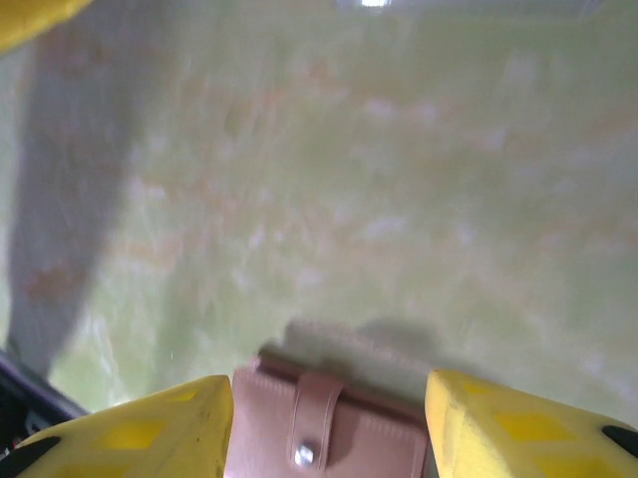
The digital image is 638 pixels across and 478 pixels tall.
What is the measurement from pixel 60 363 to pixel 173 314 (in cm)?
15.4

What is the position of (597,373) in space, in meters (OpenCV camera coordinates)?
(0.105, 0.051, 0.146)

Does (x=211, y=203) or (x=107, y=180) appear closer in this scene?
(x=211, y=203)

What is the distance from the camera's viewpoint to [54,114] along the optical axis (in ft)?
0.974

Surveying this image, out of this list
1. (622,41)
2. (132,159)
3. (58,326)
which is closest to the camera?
(622,41)

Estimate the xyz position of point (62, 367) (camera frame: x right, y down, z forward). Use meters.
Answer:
(-0.219, 0.109, 0.324)

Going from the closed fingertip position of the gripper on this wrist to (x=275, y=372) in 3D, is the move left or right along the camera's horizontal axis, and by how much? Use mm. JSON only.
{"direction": "left", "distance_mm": 26}

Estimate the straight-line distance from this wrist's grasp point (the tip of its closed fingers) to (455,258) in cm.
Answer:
9.7

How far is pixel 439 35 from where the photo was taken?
162mm

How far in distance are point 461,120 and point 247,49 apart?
0.121 meters

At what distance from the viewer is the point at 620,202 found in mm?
138

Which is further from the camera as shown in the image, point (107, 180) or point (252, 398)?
point (107, 180)

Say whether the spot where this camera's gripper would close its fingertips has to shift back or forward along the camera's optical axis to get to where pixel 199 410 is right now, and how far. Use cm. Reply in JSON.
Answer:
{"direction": "back", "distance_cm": 2.0}

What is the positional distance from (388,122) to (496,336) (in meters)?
0.104

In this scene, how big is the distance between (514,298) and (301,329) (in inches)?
4.15

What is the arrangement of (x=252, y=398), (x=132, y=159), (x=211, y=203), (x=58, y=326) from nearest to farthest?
(x=252, y=398) → (x=211, y=203) → (x=132, y=159) → (x=58, y=326)

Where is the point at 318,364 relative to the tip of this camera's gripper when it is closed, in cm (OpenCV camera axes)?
(-0.4, 3.0, 11.2)

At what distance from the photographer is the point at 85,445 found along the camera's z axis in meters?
0.062

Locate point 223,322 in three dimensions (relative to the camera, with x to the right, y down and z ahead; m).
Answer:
(-0.059, 0.050, 0.233)

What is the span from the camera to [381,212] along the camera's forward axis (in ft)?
0.593

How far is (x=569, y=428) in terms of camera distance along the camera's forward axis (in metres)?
0.063

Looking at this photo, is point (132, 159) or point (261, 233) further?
point (132, 159)

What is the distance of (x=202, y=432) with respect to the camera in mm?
73

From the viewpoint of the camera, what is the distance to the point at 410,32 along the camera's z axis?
6.59 inches

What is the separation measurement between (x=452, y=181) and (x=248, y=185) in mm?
108

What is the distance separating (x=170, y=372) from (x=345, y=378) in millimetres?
131

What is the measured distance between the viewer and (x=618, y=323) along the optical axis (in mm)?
142
